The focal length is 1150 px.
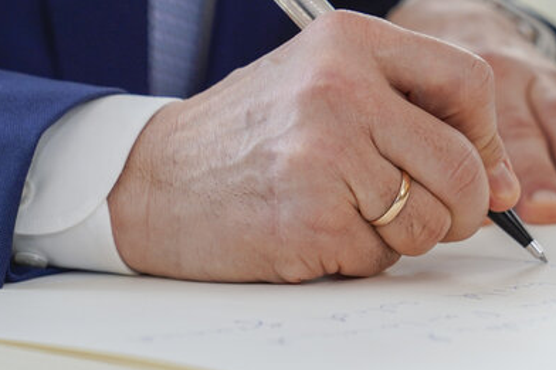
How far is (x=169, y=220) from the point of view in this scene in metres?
0.52

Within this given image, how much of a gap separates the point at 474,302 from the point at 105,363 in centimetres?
16

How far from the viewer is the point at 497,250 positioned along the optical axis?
0.60 metres

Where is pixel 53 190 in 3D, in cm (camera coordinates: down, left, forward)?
(0, 10, 54)

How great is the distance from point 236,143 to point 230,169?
0.01 m

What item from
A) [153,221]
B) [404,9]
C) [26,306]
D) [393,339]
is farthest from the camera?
[404,9]

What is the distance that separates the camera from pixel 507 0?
98 cm

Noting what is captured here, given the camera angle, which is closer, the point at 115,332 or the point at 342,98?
the point at 115,332

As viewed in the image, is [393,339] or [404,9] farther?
[404,9]

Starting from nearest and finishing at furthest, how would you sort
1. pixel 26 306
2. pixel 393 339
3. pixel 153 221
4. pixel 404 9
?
1. pixel 393 339
2. pixel 26 306
3. pixel 153 221
4. pixel 404 9

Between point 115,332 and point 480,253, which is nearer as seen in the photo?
point 115,332

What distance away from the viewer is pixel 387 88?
51cm

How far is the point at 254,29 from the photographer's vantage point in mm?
909

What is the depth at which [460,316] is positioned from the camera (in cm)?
41

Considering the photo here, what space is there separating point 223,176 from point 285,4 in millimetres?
111

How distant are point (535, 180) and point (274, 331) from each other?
36cm

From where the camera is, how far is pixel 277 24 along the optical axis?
3.04 feet

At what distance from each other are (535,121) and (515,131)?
26 millimetres

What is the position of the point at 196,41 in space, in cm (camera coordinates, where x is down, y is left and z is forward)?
(-11, 7, 92)

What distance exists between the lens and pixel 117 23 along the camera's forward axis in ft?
2.72

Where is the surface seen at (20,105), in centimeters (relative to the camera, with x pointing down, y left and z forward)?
(-4, 12, 53)

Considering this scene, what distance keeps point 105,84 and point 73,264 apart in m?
0.33

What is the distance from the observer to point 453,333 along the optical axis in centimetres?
38
